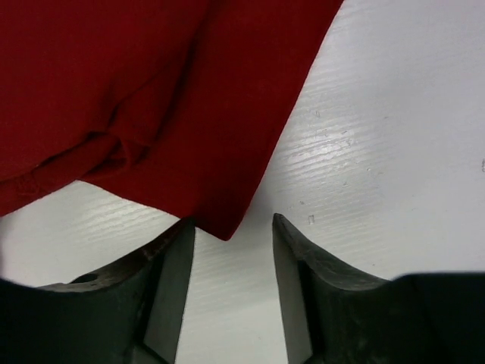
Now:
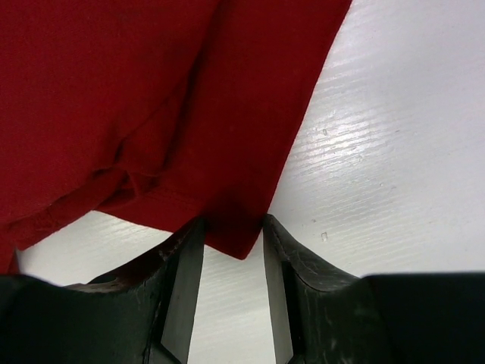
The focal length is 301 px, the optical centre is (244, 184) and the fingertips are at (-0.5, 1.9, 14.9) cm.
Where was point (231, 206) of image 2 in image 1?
[220, 183]
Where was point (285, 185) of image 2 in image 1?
[275, 165]
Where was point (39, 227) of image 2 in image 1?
[21, 192]
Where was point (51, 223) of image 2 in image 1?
[35, 188]
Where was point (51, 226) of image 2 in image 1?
[34, 191]
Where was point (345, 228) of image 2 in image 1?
[332, 212]
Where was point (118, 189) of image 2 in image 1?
[107, 159]
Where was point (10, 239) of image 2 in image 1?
out of view
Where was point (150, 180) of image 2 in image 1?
[141, 150]
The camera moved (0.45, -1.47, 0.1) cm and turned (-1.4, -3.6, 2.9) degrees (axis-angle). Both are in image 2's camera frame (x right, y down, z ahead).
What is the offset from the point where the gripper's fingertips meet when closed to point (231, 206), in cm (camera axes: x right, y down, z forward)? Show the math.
Match in image 1: (220, 183)
Lens distortion: small
Corrected for the turn = (220, 183) rotated by (1.4, 3.6, -2.9) degrees = (239, 176)
Shift in y = 176 − 206 = -30 px
Pixels from centre = 176 − 184 = -8 px
Depth = (focal length × move down − pixels from centre × move ahead) / shift = (301 × (-1.47) − (-8) × 0.1) / (-30) = (-442.47 − (-0.8)) / (-30) = -441.67 / (-30) = 14.7 cm
Right of the camera = (x − centre x) × depth / focal length = (231 − 244) × 14.7 / 301 = -0.6 cm
Down from the camera = (y − centre y) × depth / focal length = (206 − 184) × 14.7 / 301 = 1.1 cm
Offset = (right, down, depth) − fingertips = (-0.6, 1.1, 14.7) − (-0.5, 1.9, 14.9) = (-0.1, -0.8, -0.2) cm
Between the fingers? maybe
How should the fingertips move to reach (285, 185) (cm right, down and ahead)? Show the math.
Match in image 1: (275, 165)
Lens distortion: small
Corrected for the turn = (275, 165) rotated by (1.4, 3.6, -2.9) degrees = (293, 155)
Shift in y = 155 − 185 = -30 px
Pixels from centre = 155 − 184 = -29 px
Depth = (focal length × move down − pixels from centre × move ahead) / shift = (301 × (-1.47) − (-29) × 0.1) / (-30) = (-442.47 − (-2.9)) / (-30) = -439.57 / (-30) = 14.7 cm
Right of the camera = (x − centre x) × depth / focal length = (285 − 244) × 14.7 / 301 = 2.0 cm
Down from the camera = (y − centre y) × depth / focal length = (185 − 184) × 14.7 / 301 = 0.0 cm
Offset = (right, down, depth) − fingertips = (2.0, 0.0, 14.7) − (-0.5, 1.9, 14.9) = (2.5, -1.9, -0.2) cm
Between the fingers? maybe
